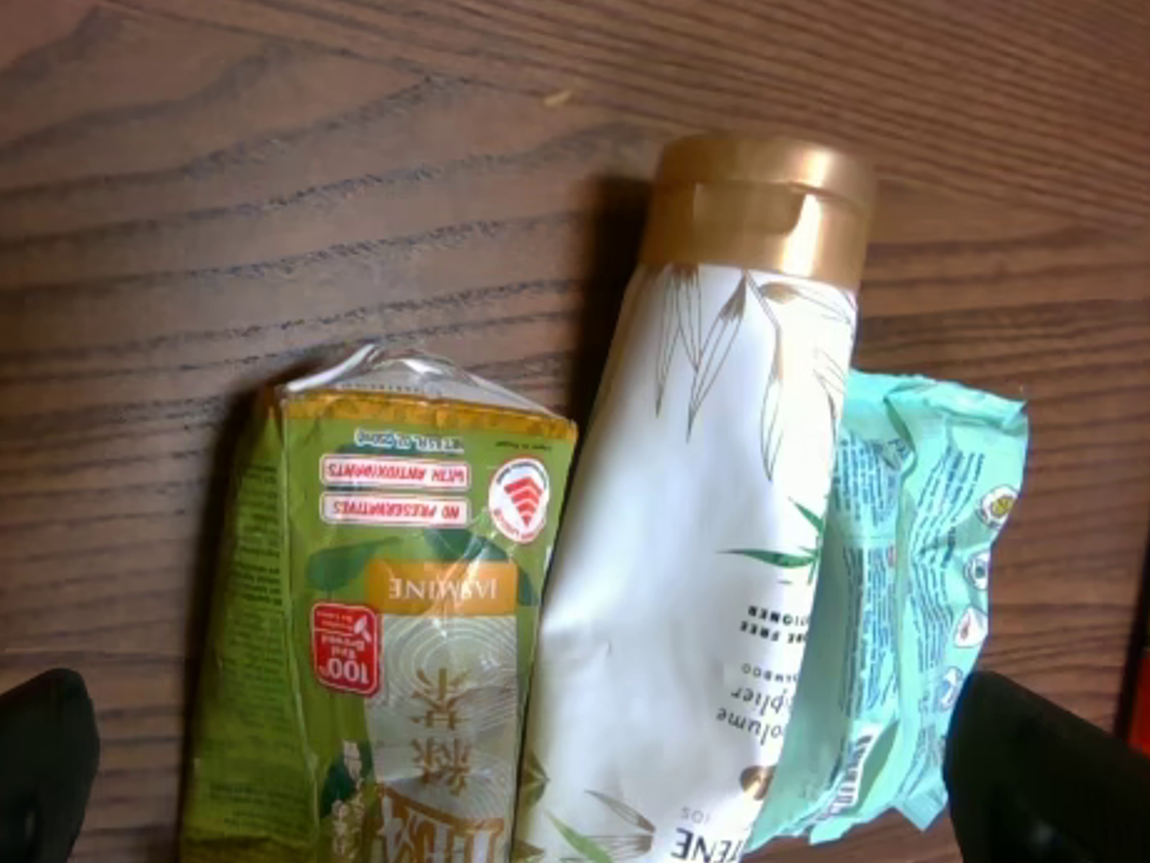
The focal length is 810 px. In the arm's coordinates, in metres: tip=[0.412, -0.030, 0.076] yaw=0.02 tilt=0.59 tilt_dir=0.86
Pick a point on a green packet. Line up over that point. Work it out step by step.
Green packet: at (934, 432)
Spot straight below the gripper: (400, 632)
Error right in the image ≈ 0.145 m
Error up in the image ≈ 0.032 m
Image right, in the arm's axes = (cos(yaw), sin(yaw)) = (cos(0.02), sin(0.02)) = (1.000, 0.020)
Image up, in the arm's axes = (-sin(yaw), cos(yaw)) = (-0.020, 1.000)
Move = error right × image right + error up × image up = 0.145 × (1.000, 0.020) + 0.032 × (-0.020, 1.000) = (0.144, 0.035) m
Target = tip + move = (0.412, -0.030) + (0.144, 0.035) = (0.556, 0.005) m
Distance to move = √(0.144² + 0.035²) = 0.148 m
Already lined up (within 0.02 m)? 0.148 ≥ 0.02, so no
